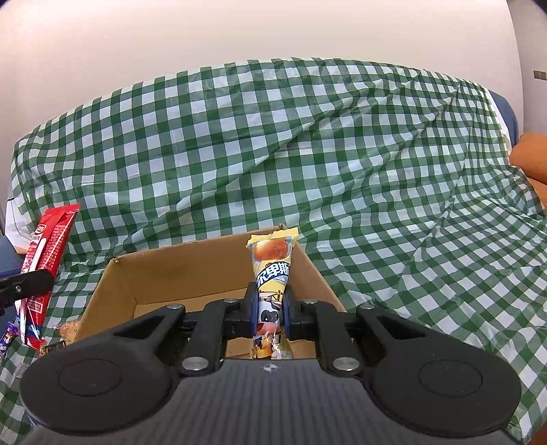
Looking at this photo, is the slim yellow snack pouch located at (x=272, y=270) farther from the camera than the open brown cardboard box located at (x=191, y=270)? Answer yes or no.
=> No.
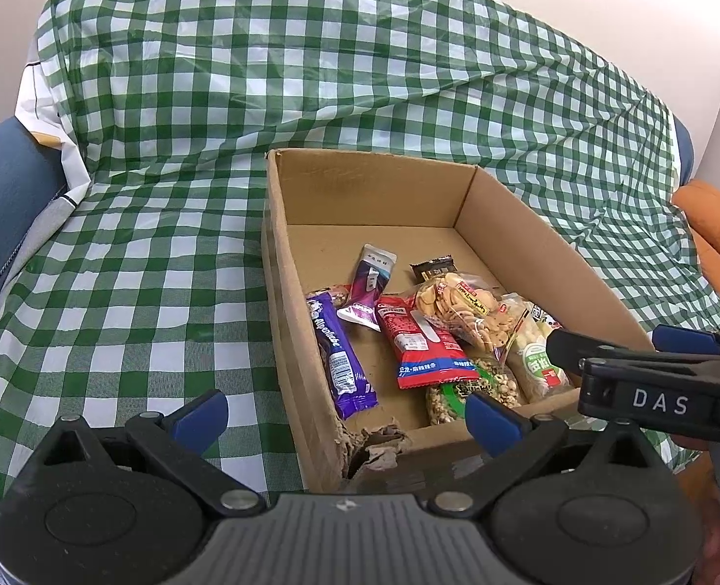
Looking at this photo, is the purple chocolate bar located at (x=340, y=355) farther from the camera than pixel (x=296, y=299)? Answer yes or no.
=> Yes.
